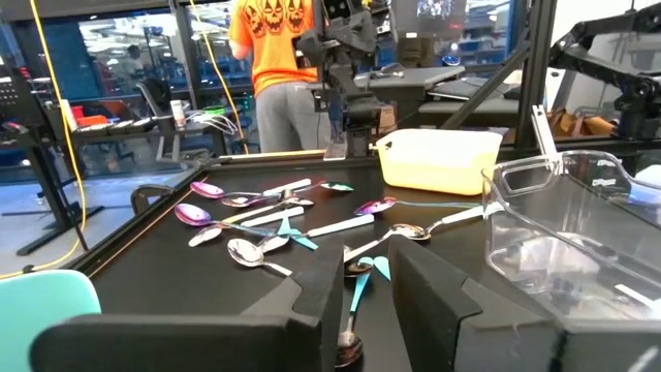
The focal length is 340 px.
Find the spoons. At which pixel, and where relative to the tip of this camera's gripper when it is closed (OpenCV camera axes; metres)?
(279, 216), offset (-0.095, 0.024, 0.419)

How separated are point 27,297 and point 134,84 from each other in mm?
4013

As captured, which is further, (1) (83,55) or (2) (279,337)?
(1) (83,55)

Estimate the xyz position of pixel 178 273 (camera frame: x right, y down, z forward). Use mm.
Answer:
(-193, 105, 414)

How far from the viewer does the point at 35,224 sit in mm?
2728

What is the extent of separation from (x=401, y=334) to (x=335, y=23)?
1.549 feet

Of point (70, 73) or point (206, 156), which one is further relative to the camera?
point (70, 73)

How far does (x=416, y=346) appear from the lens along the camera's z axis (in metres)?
0.079

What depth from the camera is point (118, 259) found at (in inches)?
17.97

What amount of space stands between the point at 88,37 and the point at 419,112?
3860 mm

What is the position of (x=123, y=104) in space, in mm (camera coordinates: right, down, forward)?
(-1445, -579, 2279)

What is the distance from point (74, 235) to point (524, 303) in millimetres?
3119

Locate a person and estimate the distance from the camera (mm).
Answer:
(275, 62), 1532 mm

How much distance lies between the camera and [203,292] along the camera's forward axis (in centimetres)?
37.4

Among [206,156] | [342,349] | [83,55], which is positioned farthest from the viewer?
[83,55]

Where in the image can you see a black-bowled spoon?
[351,339]

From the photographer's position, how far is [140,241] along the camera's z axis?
50.2 cm

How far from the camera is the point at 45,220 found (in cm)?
280.2

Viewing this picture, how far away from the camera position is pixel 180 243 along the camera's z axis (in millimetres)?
485

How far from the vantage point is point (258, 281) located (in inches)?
15.08
